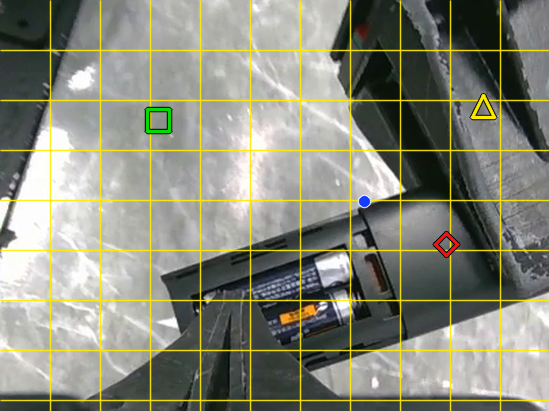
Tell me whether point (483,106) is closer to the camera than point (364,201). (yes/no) Yes
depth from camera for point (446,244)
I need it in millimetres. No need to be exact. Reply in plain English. Estimated at 146 millimeters.
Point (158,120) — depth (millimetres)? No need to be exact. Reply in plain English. Depth: 365 millimeters.
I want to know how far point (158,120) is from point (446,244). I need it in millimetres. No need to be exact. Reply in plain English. Just about 262 millimeters.
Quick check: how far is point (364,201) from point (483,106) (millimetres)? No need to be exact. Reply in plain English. Around 250 millimeters, point to point.
